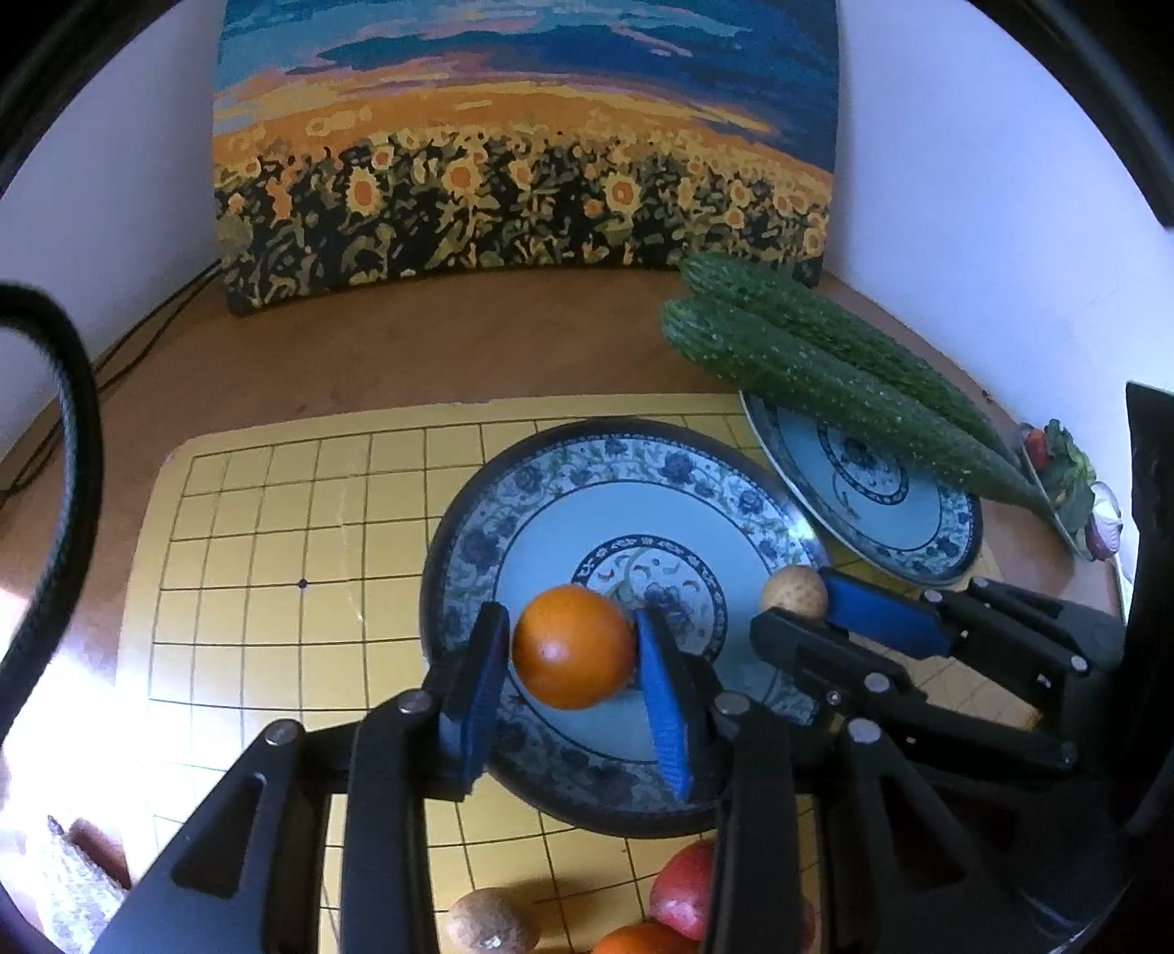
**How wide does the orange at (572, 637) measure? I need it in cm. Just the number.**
3.2

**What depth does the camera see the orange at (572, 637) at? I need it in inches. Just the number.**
4.2

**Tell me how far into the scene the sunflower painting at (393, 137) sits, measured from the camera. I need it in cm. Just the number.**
19.2

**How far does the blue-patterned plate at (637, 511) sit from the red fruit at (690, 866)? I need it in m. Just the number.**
0.123

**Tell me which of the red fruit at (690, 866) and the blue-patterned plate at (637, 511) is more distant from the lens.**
blue-patterned plate

